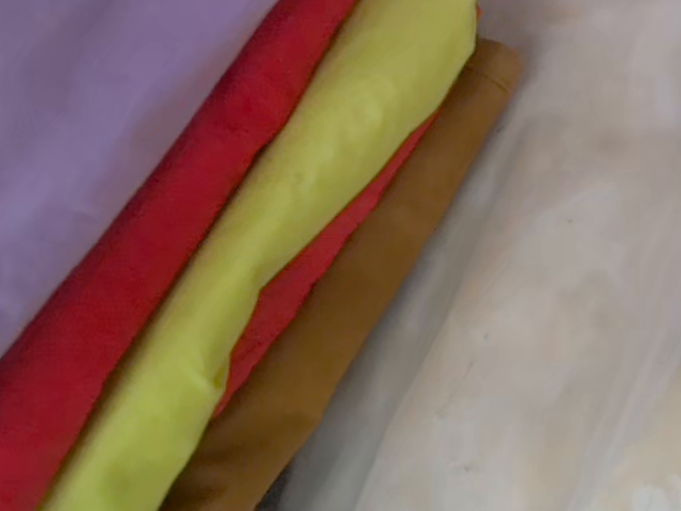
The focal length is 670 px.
1. Let me know the depth of point (247, 36).
A: 2.1 centimetres
B: 9.8 centimetres
C: 4.5 centimetres
D: 21.1 centimetres
D
2. In this image, which is closer: point (331, 226) or point (381, 457)?
A: point (331, 226)
B: point (381, 457)
A
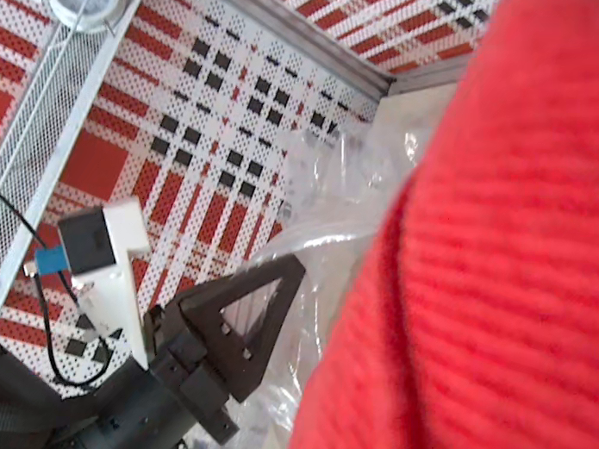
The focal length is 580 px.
3. Let me know the depth of point (157, 255).
A: 80.3 centimetres
B: 50.5 centimetres
A
4. In this image, which is closer: point (79, 83) or point (62, 423)?
A: point (62, 423)
B: point (79, 83)
A
